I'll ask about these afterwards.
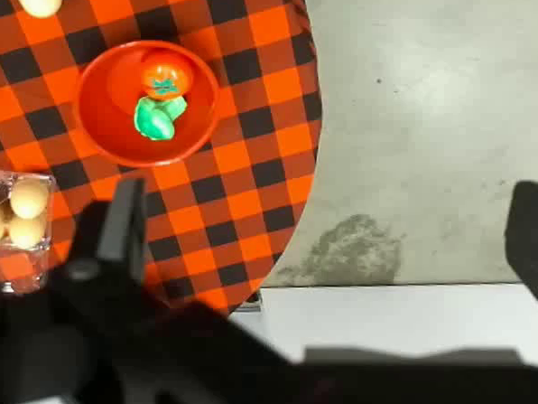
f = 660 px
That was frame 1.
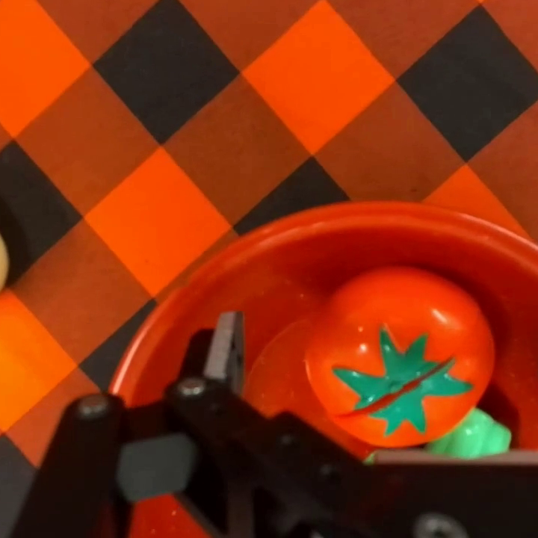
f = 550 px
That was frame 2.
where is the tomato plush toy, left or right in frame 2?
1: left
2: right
2
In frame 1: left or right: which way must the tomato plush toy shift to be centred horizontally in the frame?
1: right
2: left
1
